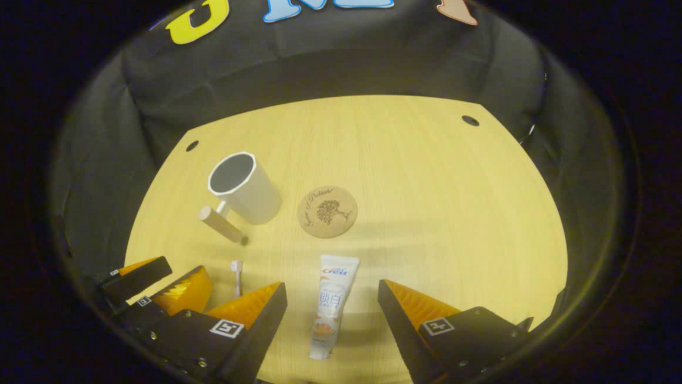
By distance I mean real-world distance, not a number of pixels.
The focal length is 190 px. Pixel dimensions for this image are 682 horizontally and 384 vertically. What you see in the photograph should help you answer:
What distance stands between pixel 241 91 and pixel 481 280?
0.855 m

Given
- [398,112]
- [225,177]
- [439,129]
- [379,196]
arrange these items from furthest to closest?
1. [398,112]
2. [439,129]
3. [379,196]
4. [225,177]

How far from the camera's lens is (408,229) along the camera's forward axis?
27.1cm

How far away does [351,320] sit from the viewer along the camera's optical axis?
7.70 inches

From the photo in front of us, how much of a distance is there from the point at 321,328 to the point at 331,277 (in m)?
0.079

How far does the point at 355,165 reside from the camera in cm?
36.5

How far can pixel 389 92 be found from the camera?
0.528 m

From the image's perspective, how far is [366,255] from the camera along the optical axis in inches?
10.02

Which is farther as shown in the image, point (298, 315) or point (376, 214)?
point (376, 214)

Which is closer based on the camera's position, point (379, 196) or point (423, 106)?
point (379, 196)

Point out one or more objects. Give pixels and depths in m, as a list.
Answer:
- white toothpaste tube (331, 303): 0.187 m
- wooden desktop (427, 177): 0.326 m
- round wooden coaster (327, 211): 0.302 m

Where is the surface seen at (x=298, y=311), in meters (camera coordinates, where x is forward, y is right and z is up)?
(0.209, -0.058, -0.189)

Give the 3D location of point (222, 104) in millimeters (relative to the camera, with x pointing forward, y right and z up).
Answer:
(547, -449, 390)

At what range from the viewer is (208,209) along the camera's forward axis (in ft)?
0.612

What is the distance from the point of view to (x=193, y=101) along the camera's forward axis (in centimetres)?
49.6

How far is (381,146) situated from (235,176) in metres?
0.296

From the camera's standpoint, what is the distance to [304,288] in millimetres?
231

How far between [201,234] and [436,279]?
0.423 metres
